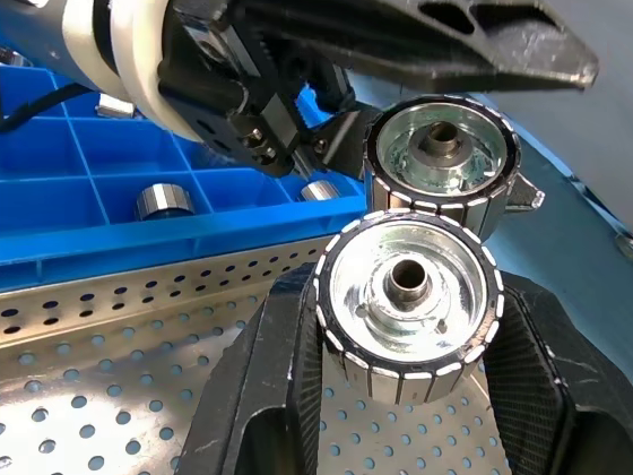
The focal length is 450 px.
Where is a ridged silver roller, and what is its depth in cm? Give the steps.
Location: (407, 283)
Endpoints: (402, 210), (418, 402)
Size in the image = √((418 − 402)² + (402 − 210)²) = 193 px
Physical size ≈ 3.7 cm
Depth = focal length × physical size / size in the image = 450 × 3.7 / 193 = 8.6 cm
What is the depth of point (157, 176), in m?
0.25
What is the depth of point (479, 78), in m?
0.08
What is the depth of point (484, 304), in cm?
7.9
